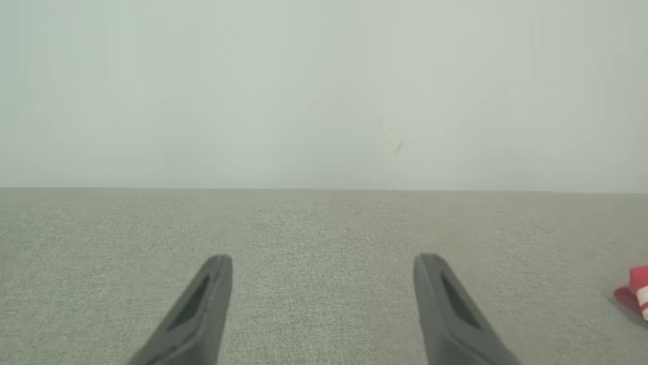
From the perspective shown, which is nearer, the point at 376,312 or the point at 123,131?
the point at 376,312

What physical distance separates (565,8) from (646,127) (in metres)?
0.250

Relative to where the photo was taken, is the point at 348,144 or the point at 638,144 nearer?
the point at 348,144

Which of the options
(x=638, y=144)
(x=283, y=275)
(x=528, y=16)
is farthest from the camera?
(x=638, y=144)

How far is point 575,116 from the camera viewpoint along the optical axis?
0.698 metres

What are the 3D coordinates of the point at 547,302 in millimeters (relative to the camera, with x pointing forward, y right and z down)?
(304, 153, 82)

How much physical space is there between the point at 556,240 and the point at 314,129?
336mm

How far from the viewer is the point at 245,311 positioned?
264 millimetres

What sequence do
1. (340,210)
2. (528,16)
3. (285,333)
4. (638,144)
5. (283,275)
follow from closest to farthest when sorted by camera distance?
(285,333) < (283,275) < (340,210) < (528,16) < (638,144)

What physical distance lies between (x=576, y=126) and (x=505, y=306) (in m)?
0.510

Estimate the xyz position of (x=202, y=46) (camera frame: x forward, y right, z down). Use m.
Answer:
(0.562, -0.143, -0.157)

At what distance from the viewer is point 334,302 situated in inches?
10.99

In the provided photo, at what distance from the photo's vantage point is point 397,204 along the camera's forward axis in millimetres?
442

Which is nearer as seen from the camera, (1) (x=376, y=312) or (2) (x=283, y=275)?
(1) (x=376, y=312)

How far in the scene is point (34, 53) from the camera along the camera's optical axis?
52.7cm

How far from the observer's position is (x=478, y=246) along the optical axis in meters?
0.371

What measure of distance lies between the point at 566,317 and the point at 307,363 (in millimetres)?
179

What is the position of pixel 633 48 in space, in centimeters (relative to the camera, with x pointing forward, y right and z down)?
(67.5, 43.6, -18.8)

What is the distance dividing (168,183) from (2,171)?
200mm

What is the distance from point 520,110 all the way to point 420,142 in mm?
152

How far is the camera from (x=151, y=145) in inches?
23.18

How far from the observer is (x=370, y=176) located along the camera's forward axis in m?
0.669

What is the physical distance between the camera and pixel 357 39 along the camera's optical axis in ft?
1.959
